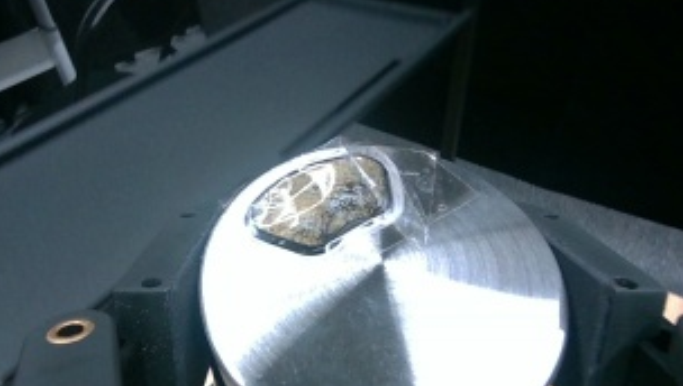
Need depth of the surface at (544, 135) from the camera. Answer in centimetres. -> Approximately 123.4 centimetres
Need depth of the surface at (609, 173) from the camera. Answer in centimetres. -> Approximately 118.7 centimetres
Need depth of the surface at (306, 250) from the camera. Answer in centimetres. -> Approximately 7.8 centimetres
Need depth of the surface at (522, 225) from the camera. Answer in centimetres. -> Approximately 8.4 centimetres
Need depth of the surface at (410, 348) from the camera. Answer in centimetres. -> Approximately 6.8 centimetres
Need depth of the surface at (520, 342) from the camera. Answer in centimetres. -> Approximately 6.9 centimetres
